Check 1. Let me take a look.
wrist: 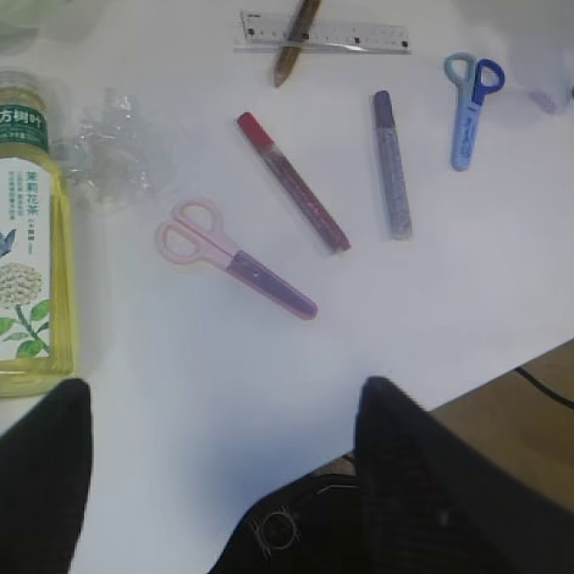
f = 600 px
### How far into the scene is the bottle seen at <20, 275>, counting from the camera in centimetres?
Approximately 32.3 cm.

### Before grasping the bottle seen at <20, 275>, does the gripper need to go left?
Yes.

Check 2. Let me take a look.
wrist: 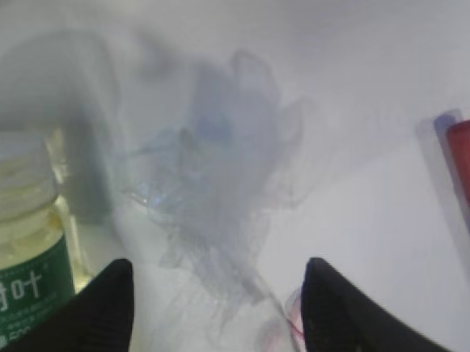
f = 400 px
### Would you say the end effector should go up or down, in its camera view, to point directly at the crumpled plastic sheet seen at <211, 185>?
Up.

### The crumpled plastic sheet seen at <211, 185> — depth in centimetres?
Approximately 15.7 cm.

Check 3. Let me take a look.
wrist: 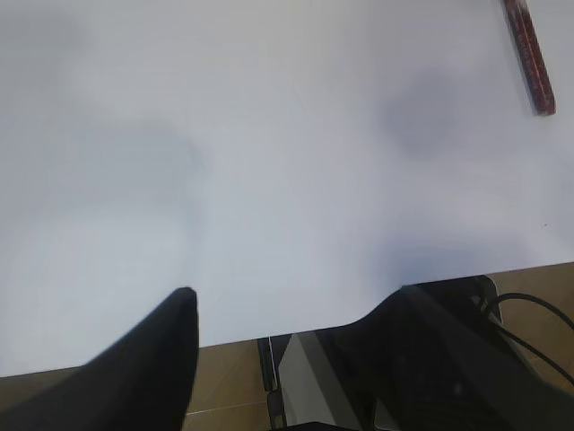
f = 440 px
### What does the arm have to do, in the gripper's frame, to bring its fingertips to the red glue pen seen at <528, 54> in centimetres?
Right by 19.1 cm / up by 5.5 cm / forward by 27.8 cm.

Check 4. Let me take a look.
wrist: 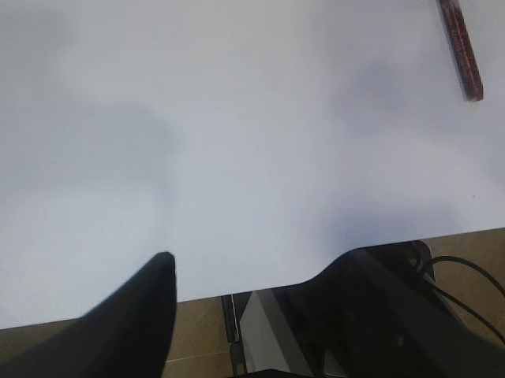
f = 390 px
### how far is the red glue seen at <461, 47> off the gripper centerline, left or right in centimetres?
Right by 18.8 cm.

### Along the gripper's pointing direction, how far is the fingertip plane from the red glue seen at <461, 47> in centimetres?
Approximately 27.9 cm.

